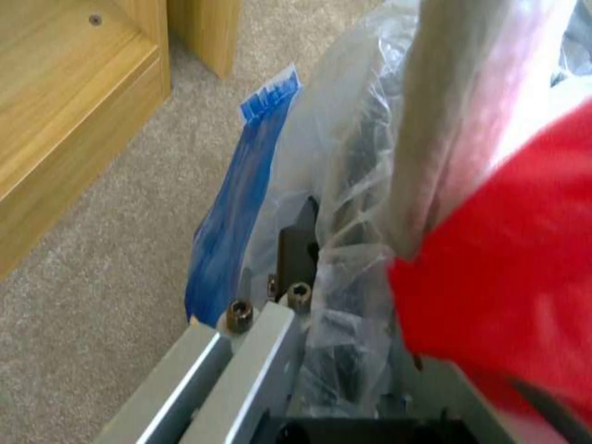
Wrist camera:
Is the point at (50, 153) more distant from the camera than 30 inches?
No
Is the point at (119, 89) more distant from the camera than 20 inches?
No
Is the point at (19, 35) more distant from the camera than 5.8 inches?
Yes
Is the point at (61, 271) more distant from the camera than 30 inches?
No
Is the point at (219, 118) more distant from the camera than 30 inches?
No
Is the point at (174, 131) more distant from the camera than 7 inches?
Yes
